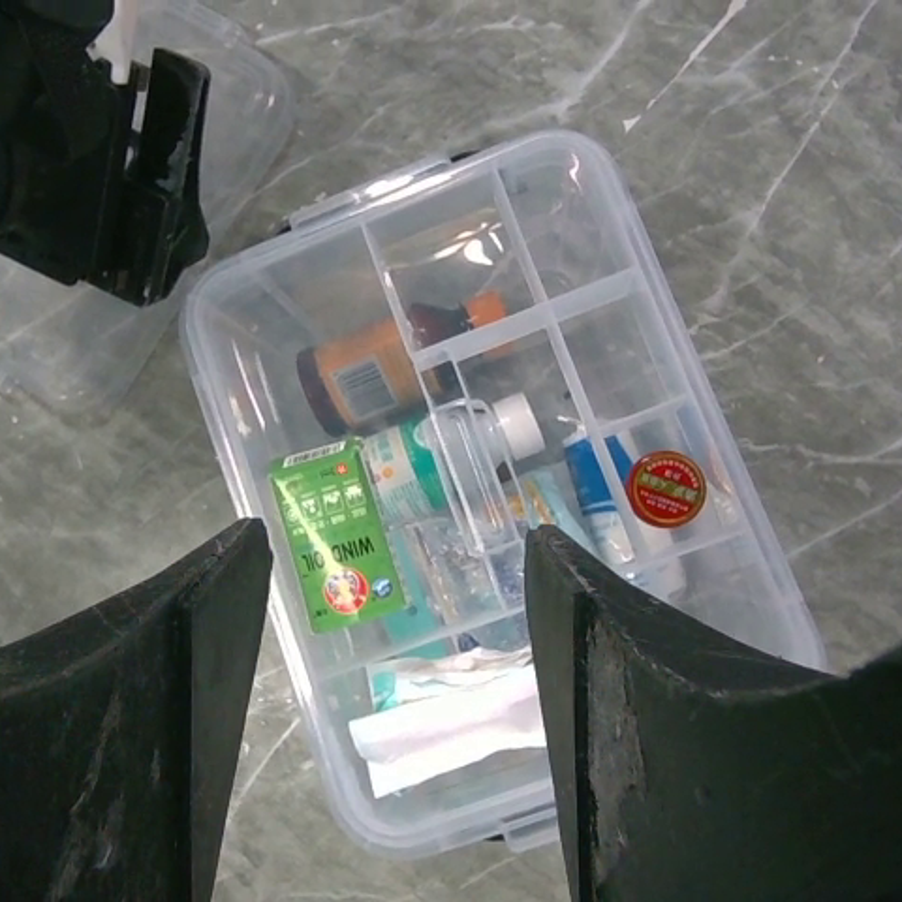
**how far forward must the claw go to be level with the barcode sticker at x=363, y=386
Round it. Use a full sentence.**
The gripper's remaining advance to be level with the barcode sticker at x=363, y=386 is 4 inches.

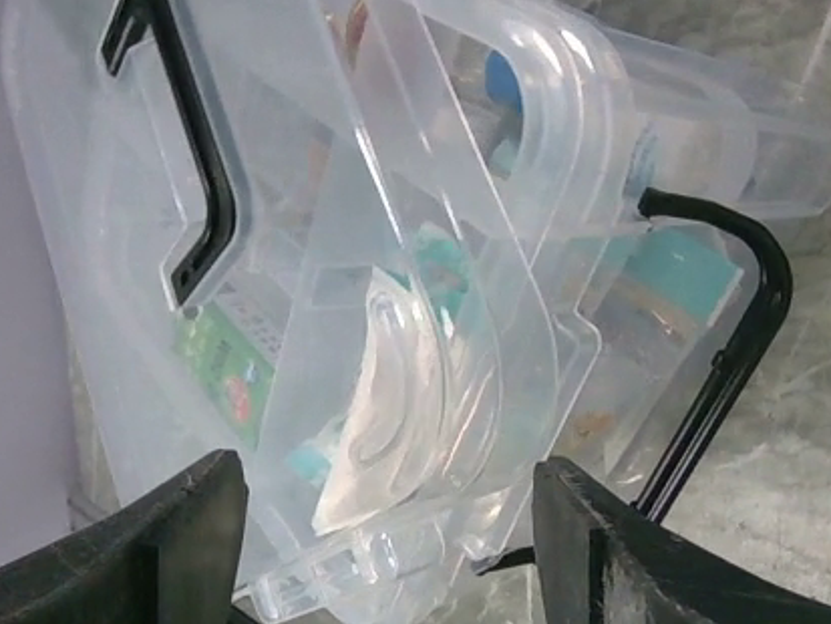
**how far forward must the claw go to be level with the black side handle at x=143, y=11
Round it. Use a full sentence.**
The gripper's remaining advance to be level with the black side handle at x=143, y=11 is 4 inches.

